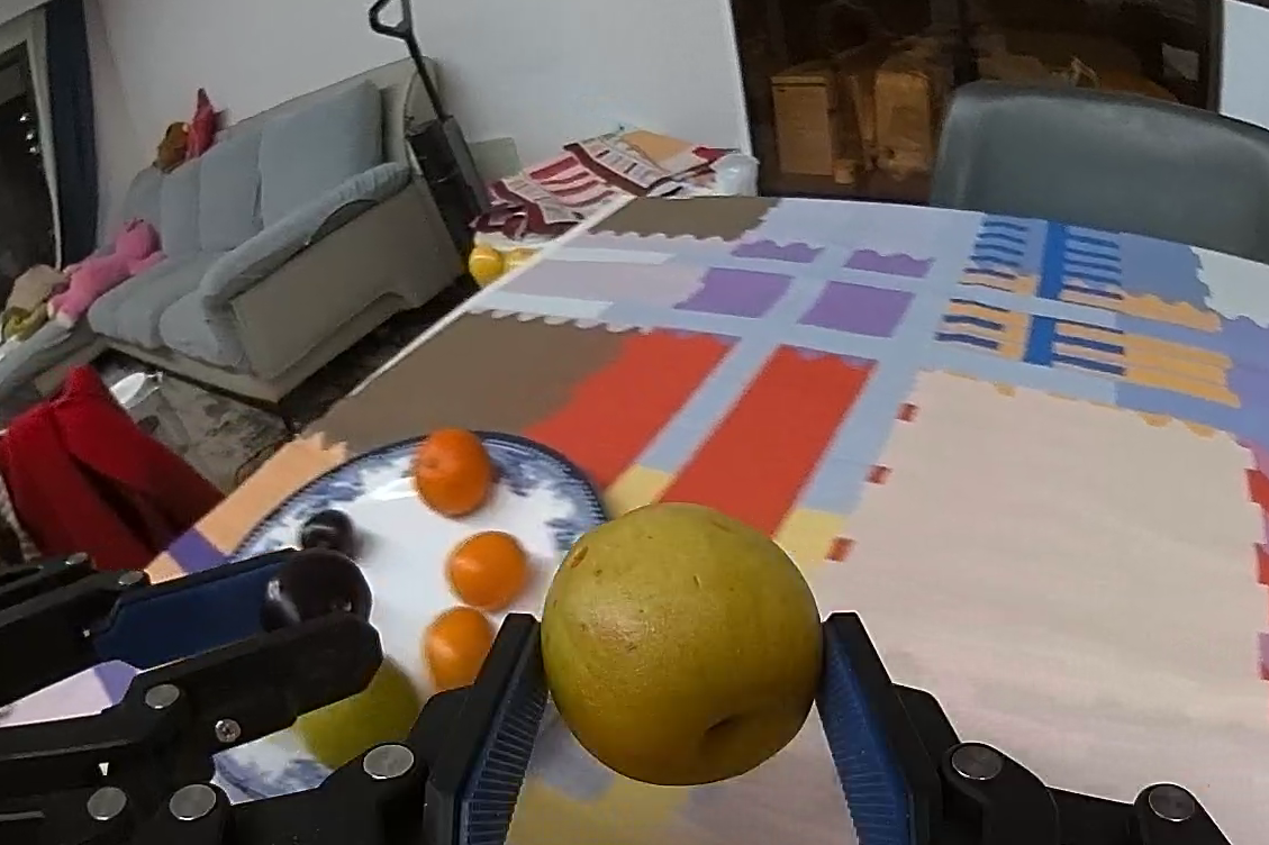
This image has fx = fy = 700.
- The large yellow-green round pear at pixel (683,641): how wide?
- 45 millimetres, roughly.
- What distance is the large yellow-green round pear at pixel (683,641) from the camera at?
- Depth: 100 millimetres.
